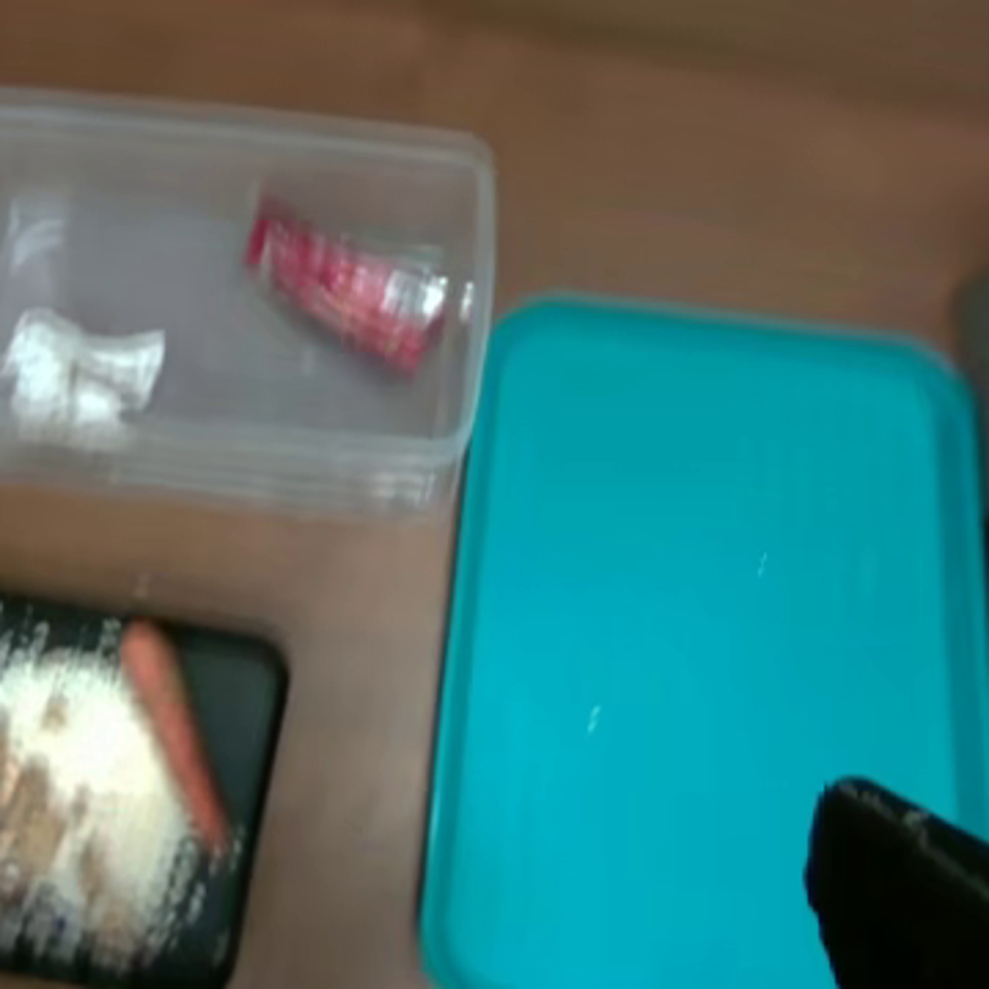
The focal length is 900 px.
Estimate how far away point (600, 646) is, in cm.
50.9
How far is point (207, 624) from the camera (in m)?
0.507
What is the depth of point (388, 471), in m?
0.535
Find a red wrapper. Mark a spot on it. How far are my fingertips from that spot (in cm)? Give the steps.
Where the fingertips would meet: pixel (377, 812), depth ≈ 9.5 cm
Red wrapper: pixel (374, 298), depth ≈ 55.9 cm
Forward = object depth - fingertip depth = 55.9 - 9.5 = 46.4 cm
Right of the fingertips ≈ -0.6 cm
Down from the fingertips ≈ -15.8 cm
Total distance = √(forward² + right² + down²) = √(46.4² + (-0.6)² + (-15.8)²) = 49.0 cm
